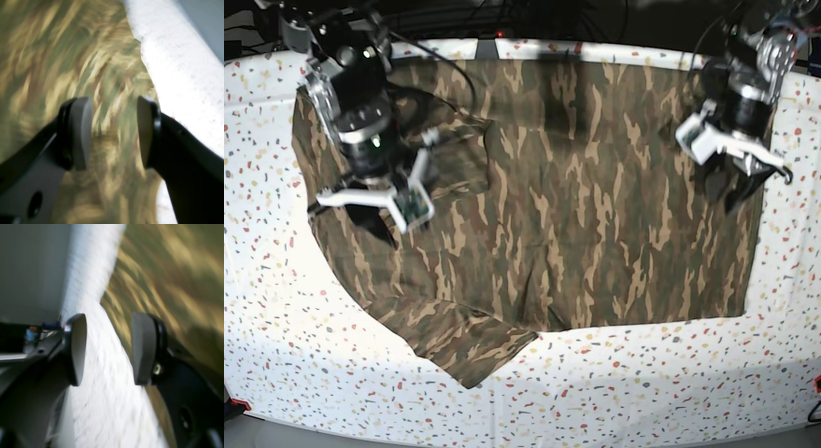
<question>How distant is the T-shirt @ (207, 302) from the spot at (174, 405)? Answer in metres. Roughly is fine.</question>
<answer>It's about 0.13 meters.</answer>
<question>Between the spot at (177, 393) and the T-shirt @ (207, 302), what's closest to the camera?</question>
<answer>The closer one is the spot at (177, 393).</answer>
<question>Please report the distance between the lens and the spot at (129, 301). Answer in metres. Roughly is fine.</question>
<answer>Estimated at 0.30 meters.</answer>
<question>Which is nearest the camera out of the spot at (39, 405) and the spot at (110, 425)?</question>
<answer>Looks like the spot at (39, 405).</answer>
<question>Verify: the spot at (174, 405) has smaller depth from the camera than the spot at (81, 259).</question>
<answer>yes</answer>
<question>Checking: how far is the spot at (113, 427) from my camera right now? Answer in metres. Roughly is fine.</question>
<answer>Depth: 0.32 meters.</answer>
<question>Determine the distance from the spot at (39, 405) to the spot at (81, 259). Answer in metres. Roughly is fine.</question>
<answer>approx 0.59 meters</answer>
